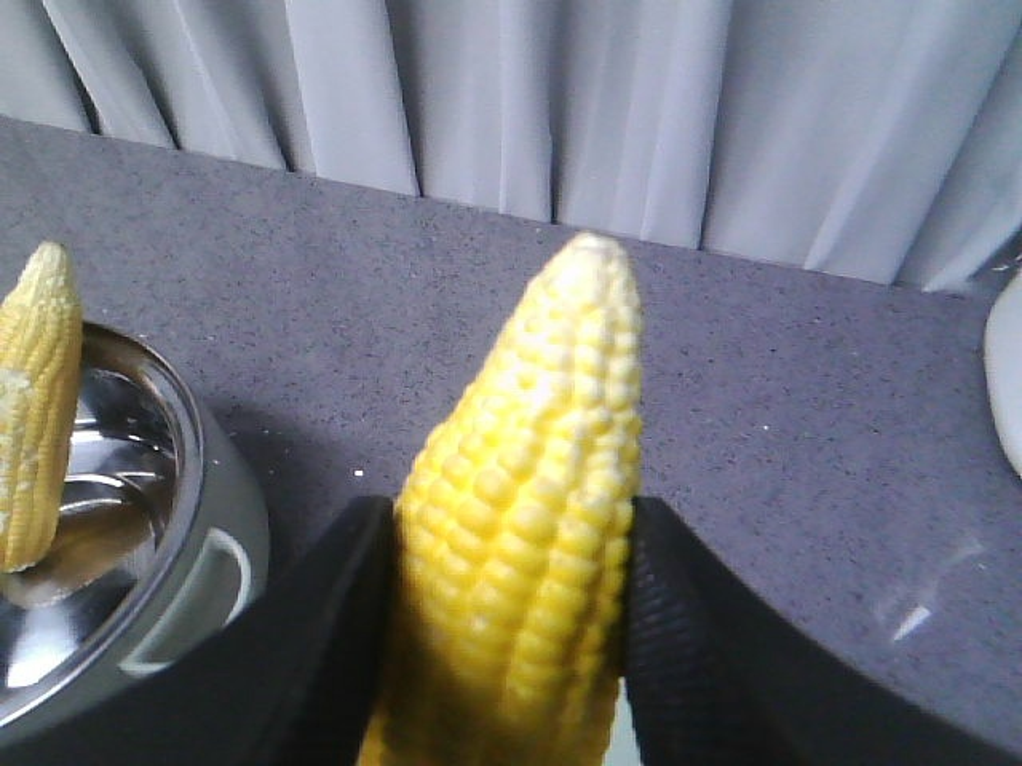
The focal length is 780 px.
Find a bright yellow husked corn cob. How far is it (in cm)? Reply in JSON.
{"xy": [502, 666], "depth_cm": 10.4}
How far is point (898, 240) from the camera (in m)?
0.594
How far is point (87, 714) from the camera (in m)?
0.064
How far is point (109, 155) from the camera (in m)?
0.756
